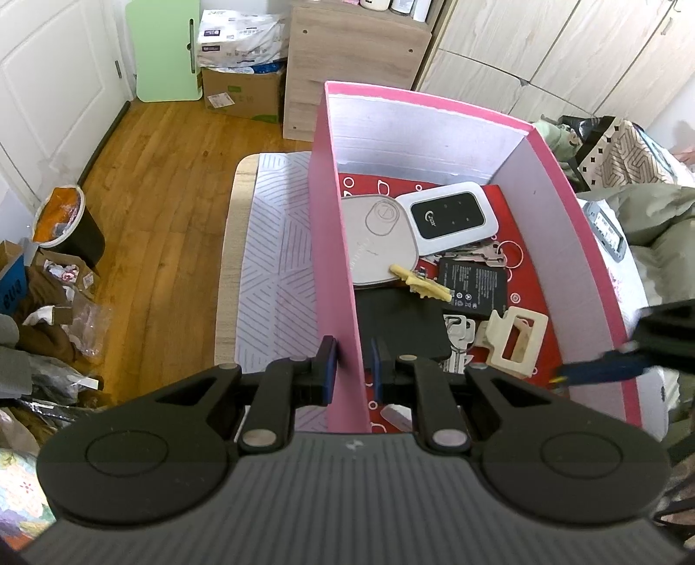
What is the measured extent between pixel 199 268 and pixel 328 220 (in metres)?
0.93

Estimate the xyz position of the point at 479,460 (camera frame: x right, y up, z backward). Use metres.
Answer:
(0.025, -0.038, -0.052)

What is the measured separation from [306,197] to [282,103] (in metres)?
1.17

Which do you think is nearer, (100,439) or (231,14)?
(100,439)

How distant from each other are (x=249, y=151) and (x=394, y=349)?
1.22 m

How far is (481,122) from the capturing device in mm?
263

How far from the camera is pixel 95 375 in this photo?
74.8 cm

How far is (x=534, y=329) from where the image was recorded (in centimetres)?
22.2

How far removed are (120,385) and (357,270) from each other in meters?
0.96

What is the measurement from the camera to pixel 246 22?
0.91 m

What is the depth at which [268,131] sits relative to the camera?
1.30 meters

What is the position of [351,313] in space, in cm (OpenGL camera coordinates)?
(0.0, -1.9, -13.5)

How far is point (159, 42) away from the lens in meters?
1.00

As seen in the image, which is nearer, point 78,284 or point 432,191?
point 432,191

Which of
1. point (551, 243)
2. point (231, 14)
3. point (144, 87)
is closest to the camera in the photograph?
point (551, 243)

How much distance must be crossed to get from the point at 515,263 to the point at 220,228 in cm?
98.8

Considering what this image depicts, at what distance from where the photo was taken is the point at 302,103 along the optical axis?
44.69 inches

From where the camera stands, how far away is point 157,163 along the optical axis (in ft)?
3.68

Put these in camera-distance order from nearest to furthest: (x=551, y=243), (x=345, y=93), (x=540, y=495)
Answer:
(x=540, y=495), (x=345, y=93), (x=551, y=243)

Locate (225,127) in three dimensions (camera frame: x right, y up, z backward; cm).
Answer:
(-55.7, 61.9, -126.4)

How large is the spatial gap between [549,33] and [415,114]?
1.02 meters

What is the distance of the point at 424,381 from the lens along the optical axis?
0.08 meters

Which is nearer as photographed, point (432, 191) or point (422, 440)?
point (422, 440)
